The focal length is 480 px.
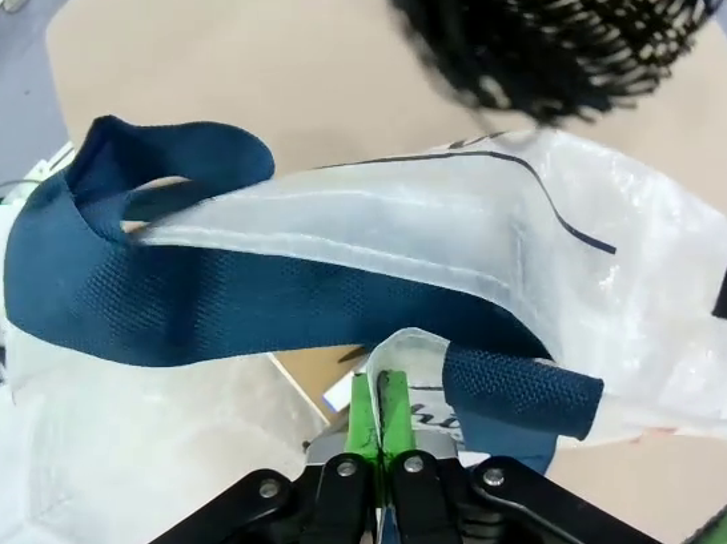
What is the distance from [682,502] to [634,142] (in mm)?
299

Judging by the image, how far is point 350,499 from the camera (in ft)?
0.28

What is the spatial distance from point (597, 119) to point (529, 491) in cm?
34.0

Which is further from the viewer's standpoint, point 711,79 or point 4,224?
point 4,224

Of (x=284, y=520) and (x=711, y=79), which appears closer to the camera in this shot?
(x=284, y=520)

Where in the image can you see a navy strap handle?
(179, 282)

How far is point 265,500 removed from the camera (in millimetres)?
86

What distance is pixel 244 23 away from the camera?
409 millimetres

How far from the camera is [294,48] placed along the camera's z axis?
398 mm

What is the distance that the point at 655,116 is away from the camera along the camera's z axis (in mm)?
329

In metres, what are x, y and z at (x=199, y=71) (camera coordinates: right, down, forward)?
(-0.159, -0.192, 0.419)

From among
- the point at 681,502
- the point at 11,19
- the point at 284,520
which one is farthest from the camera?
the point at 11,19

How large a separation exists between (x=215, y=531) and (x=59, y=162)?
737 millimetres

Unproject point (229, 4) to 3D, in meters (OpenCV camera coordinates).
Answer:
(-0.132, -0.261, 0.412)

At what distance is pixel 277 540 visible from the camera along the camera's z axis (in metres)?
0.09

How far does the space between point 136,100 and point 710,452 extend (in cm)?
62.1

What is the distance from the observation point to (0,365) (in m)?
0.63

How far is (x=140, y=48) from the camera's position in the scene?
43.3cm
